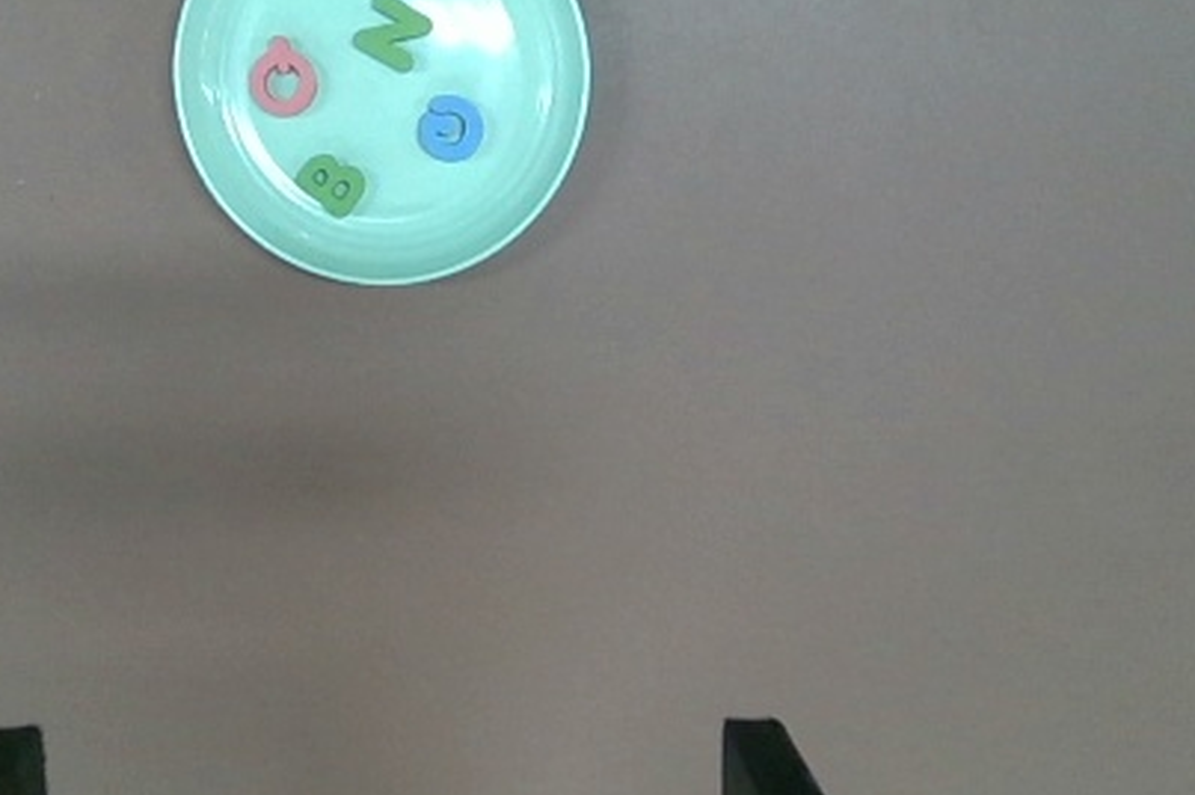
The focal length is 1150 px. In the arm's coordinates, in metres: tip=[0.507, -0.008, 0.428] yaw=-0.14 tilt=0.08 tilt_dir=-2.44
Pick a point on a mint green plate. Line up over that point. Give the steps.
Mint green plate: at (384, 66)
Where the gripper would land: (477, 293)
Error right in the image: about -0.045 m
Error up in the image: about 0.114 m
Image right, in the arm's axes = (cos(yaw), sin(yaw)) = (cos(-0.14), sin(-0.14)) = (0.990, -0.140)
Image up, in the arm's axes = (-sin(yaw), cos(yaw)) = (0.140, 0.990)
Move = error right * image right + error up * image up = -0.045 * (0.990, -0.140) + 0.114 * (0.140, 0.990) = (-0.029, 0.119) m
Target = tip + move = (0.507, -0.008) + (-0.029, 0.119) = (0.478, 0.111) m
Length of the move = sqrt((-0.029)^2 + 0.119^2) = 0.122 m
Lined up before moving (within 0.02 m)? 0.122 >= 0.02, so no
